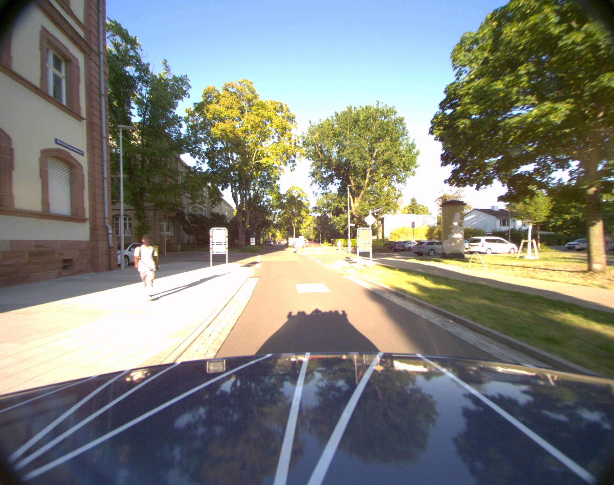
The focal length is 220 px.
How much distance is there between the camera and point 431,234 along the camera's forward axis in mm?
36693

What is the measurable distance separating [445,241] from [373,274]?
351 inches

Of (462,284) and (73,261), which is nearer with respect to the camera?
(462,284)

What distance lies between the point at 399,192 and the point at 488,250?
54.2 ft

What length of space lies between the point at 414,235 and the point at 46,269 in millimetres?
39703

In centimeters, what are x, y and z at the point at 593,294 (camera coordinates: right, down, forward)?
(766, 134, 579)

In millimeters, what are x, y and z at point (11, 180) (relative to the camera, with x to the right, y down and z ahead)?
(-9321, -2034, 6779)

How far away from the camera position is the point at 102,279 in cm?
903

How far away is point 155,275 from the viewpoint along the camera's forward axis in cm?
605

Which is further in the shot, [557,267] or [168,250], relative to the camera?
[168,250]

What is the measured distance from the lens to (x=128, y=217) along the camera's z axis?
28.9 m

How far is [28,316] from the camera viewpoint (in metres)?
4.69

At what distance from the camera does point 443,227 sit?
16.3 meters

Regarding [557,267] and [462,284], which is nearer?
[462,284]

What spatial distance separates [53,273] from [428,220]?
4648cm

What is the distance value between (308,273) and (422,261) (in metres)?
8.30

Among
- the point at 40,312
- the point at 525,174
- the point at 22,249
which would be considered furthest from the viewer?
the point at 525,174

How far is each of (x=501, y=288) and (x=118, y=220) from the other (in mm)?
16086

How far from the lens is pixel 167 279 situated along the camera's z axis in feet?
31.2

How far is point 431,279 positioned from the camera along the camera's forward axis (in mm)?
8622

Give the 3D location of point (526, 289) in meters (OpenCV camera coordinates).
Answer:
(6.71, 1.38, 6.63)

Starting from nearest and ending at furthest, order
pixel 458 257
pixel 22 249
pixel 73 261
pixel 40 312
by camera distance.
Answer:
1. pixel 40 312
2. pixel 22 249
3. pixel 73 261
4. pixel 458 257

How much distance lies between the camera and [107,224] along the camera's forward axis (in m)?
10.4
